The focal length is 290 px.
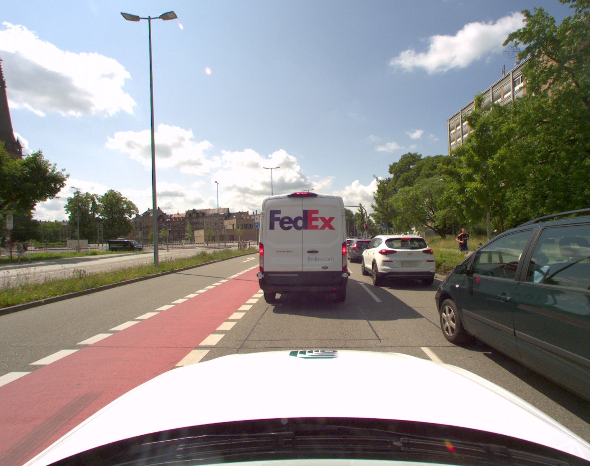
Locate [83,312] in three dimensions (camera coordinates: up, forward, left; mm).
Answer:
(-1679, 6524, 4525)

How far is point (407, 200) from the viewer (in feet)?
116

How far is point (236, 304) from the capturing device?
23.2 feet

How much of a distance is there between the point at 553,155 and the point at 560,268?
20.3 metres

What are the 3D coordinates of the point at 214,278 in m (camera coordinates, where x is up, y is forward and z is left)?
(-1.78, 11.67, 3.14)

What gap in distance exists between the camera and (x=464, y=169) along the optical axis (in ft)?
29.8

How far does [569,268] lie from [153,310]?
23.2 ft

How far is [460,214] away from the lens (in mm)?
20689

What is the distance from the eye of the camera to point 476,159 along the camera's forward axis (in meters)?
9.03

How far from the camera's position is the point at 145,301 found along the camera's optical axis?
7.61m

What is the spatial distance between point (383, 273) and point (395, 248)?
2.74 ft

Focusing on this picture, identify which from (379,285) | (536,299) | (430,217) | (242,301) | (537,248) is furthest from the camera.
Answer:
(430,217)

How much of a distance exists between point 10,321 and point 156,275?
255 inches

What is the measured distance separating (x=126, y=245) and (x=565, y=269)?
56.9m

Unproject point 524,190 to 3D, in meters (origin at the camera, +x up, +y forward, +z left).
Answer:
(2.70, 18.54, -14.96)

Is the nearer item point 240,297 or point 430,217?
point 240,297

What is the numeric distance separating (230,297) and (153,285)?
152 inches

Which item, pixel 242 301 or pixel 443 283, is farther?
pixel 242 301

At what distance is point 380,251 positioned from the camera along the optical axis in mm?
9028

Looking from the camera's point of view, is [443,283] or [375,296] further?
[375,296]

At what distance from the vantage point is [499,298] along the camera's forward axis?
9.72ft

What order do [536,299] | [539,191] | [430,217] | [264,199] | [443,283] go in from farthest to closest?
[430,217]
[539,191]
[264,199]
[443,283]
[536,299]

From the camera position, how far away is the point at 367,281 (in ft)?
33.7
